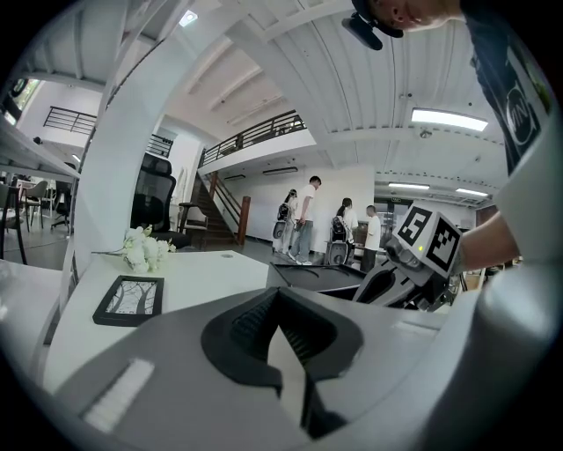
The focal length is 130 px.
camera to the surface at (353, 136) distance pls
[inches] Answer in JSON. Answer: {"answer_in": 80.7}
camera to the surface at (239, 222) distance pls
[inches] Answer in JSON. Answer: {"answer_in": 132.9}
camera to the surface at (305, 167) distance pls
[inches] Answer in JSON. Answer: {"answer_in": 153.9}
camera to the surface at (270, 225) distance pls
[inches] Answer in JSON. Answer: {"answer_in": 173.4}
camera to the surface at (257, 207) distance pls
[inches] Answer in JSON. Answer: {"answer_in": 186.4}
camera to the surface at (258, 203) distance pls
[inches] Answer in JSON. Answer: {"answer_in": 186.3}
